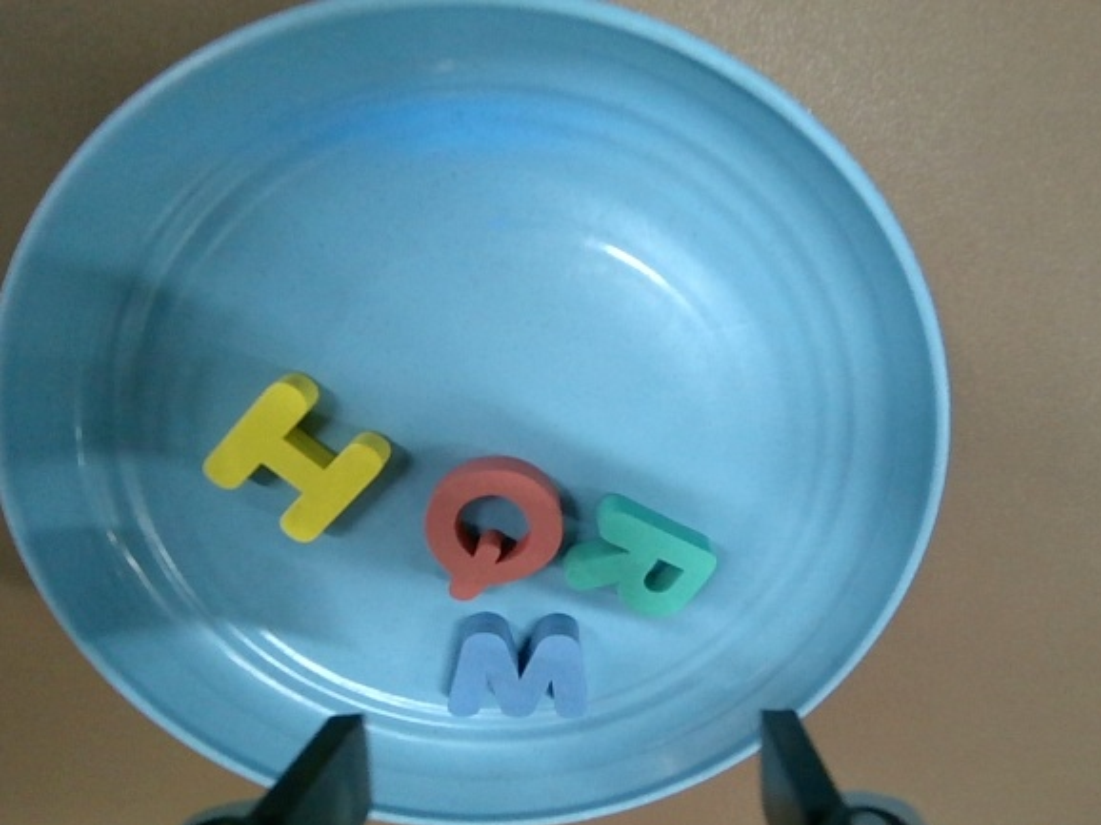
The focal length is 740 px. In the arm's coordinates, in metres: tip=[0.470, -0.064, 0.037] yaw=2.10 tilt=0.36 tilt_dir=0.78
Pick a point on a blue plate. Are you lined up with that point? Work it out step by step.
Blue plate: pixel (540, 233)
Where the gripper would land: (559, 636)
Offset right in the image ≈ 0.000 m
Offset up in the image ≈ 0.101 m
Image right, in the arm's axes = (cos(yaw), sin(yaw)) = (cos(2.10), sin(2.10)) = (-0.505, 0.863)
Image up, in the arm's axes = (-sin(yaw), cos(yaw)) = (-0.863, -0.505)
Move = offset right * image right + offset up * image up = 0.000 * (-0.505, 0.863) + 0.101 * (-0.863, -0.505) = (-0.087, -0.051) m
Target = tip + move = (0.470, -0.064) + (-0.087, -0.051) = (0.383, -0.115) m
Length of the move = sqrt((-0.087)^2 + (-0.051)^2) = 0.101 m
Lined up (within 0.02 m)? 0.101 >= 0.02, so no
